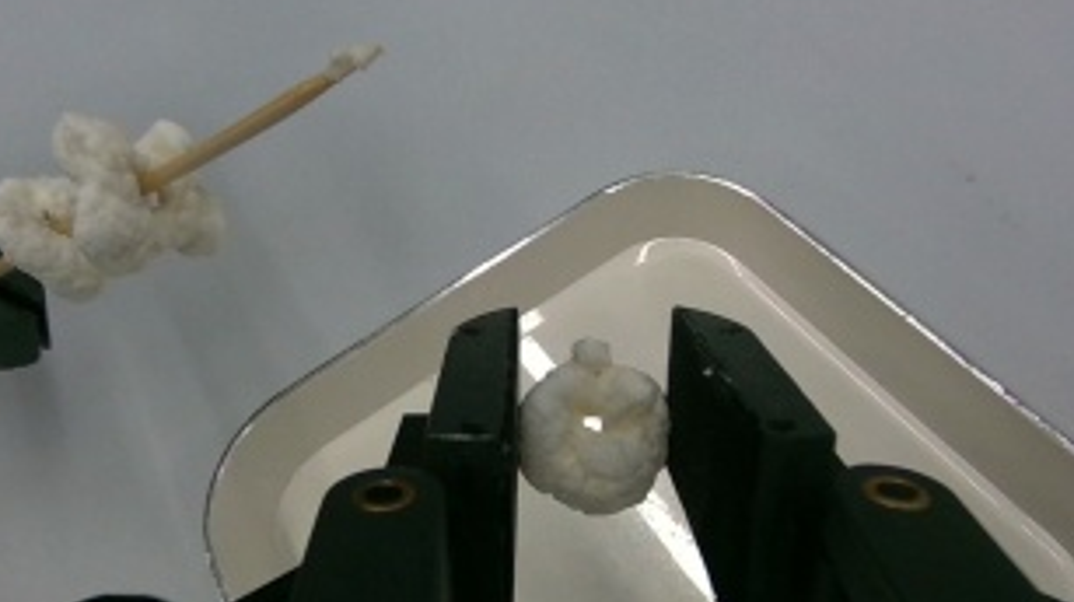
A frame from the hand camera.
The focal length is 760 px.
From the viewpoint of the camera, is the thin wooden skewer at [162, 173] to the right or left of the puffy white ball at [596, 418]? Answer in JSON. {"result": "left"}
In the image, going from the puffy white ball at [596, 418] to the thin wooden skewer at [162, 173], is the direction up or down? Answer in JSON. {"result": "up"}
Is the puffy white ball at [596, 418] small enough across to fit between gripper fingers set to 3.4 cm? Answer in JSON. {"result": true}
